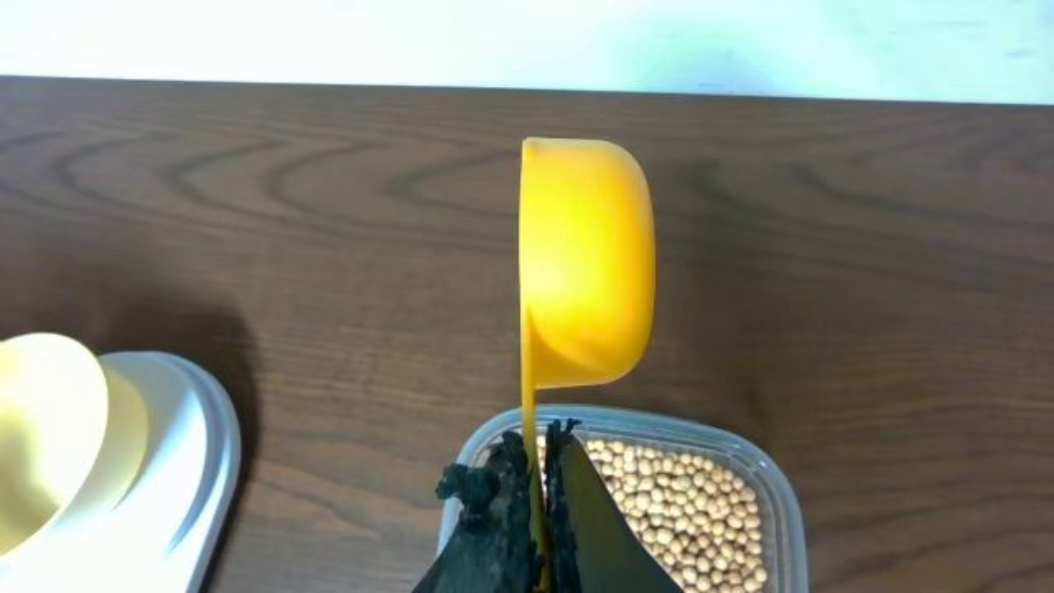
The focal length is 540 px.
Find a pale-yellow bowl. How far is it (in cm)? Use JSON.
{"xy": [71, 404], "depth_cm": 31.4}
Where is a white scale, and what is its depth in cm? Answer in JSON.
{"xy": [140, 550], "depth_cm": 28.9}
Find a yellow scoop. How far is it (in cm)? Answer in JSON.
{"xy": [613, 307], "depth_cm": 10.0}
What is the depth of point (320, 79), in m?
0.467
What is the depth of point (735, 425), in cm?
32.2
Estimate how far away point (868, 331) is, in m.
0.339
